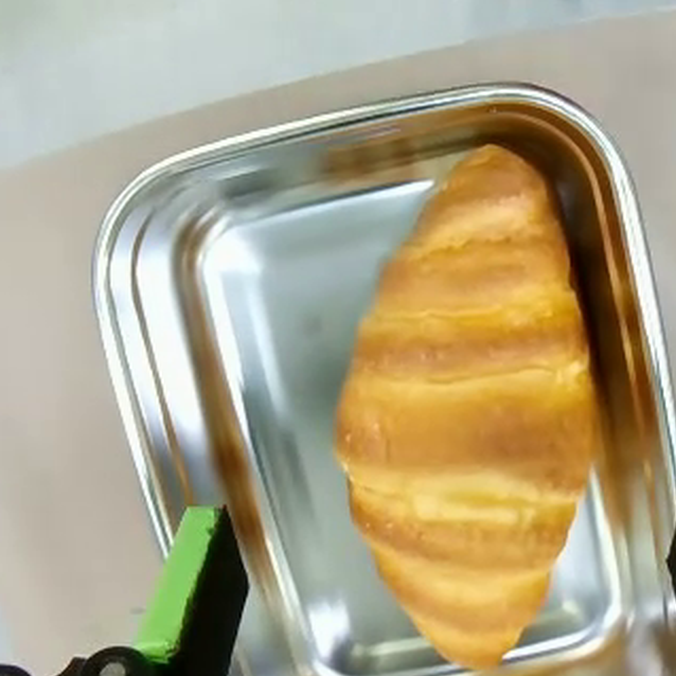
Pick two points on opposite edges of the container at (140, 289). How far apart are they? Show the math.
True size ≈ 13.0 cm
Opposite edges: (146, 509), (674, 403)
Size in pixels = √((674 − 146)² + (509 − 403)²) = 539 px
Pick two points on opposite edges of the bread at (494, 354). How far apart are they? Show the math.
True size ≈ 11.5 cm
Opposite edges: (397, 601), (554, 205)
Size in pixels = √((554 − 397)² + (601 − 205)²) = 426 px
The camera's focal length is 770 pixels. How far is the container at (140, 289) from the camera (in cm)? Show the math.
Distance from the camera = focal length × true size ÷ size in pixels = 770 × 13.0 ÷ 539 = 18.6 cm
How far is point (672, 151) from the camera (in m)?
0.217
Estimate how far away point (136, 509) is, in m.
0.237
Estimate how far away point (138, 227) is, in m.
0.179
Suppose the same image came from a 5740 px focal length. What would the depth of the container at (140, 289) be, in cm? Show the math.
Distance from the camera = focal length × true size ÷ size in pixels = 5740 × 13.0 ÷ 539 = 138.4 cm
